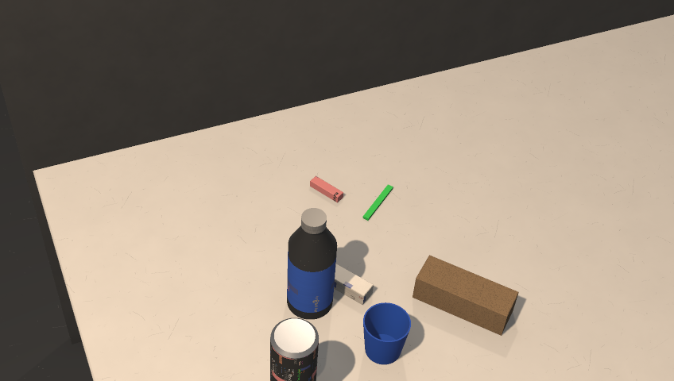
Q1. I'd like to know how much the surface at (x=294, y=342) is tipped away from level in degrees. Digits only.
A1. 0

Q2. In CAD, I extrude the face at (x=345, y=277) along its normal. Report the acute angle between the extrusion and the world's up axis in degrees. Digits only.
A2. 0

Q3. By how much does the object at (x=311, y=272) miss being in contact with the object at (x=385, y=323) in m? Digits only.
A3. 0.059

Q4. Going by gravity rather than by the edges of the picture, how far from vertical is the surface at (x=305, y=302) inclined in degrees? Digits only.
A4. 0

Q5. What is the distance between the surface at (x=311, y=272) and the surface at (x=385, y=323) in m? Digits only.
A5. 0.122

